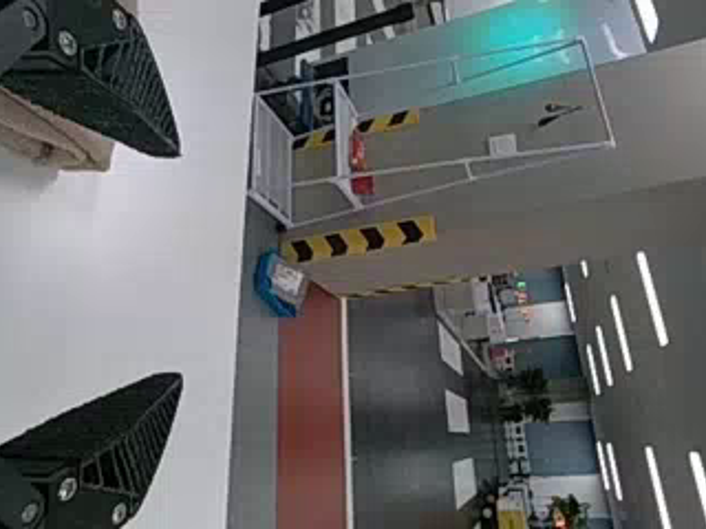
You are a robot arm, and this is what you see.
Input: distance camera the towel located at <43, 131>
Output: 13.0 inches
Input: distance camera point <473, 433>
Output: 328.4 inches
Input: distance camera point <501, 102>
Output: 90.5 inches
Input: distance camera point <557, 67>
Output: 88.8 inches
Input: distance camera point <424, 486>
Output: 184.1 inches
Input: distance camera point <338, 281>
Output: 111.5 inches
